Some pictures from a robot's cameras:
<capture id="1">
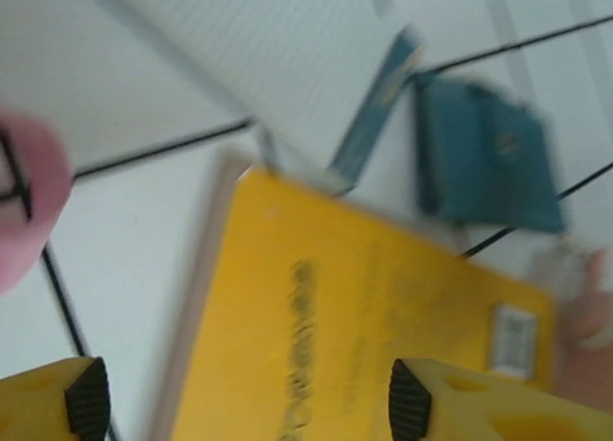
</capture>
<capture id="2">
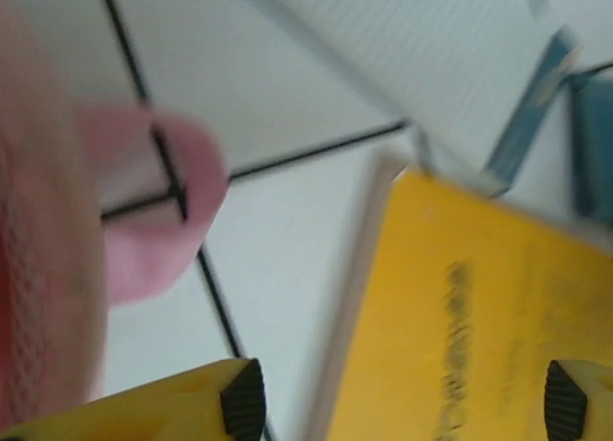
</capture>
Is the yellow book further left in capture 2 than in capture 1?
No.
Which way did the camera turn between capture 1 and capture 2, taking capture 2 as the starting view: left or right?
Right.
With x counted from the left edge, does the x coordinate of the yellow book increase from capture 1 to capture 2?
Yes.
